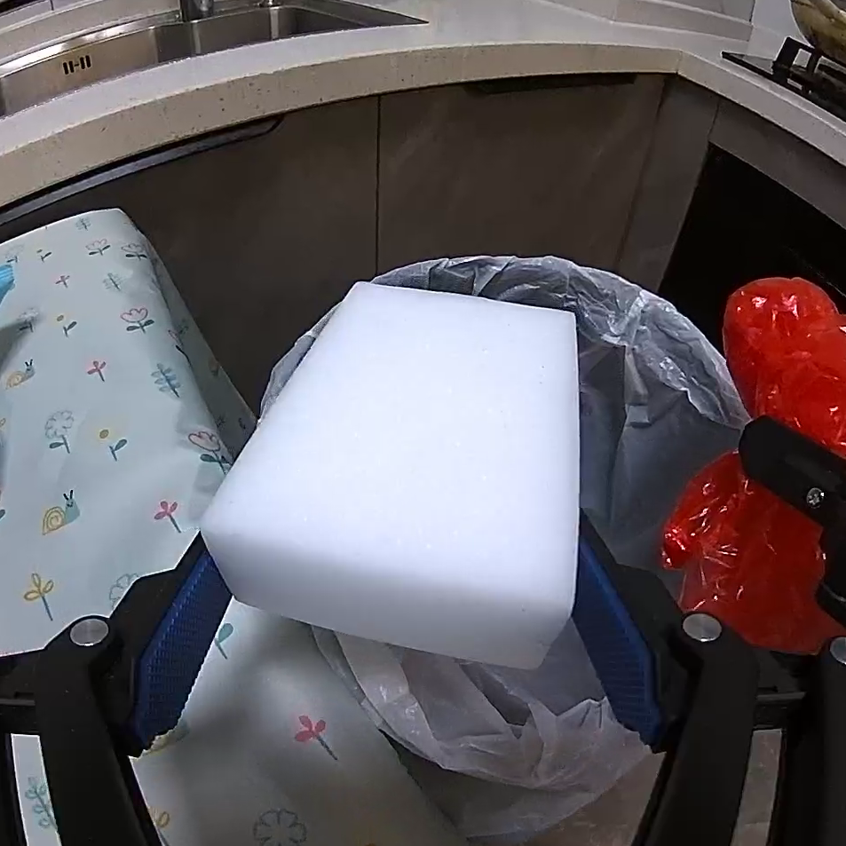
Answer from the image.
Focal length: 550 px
Prompt: Report the point-to-point distance between the red plastic bag located at (805, 364) and the white foam block located at (400, 501).
Response: ~12.4 cm

Prompt: Can I get the width of the white foam block located at (400, 501)?
Response: ~6.7 cm

Prompt: For this image, determine the depth of the red plastic bag located at (805, 364).
Response: ~12.5 cm

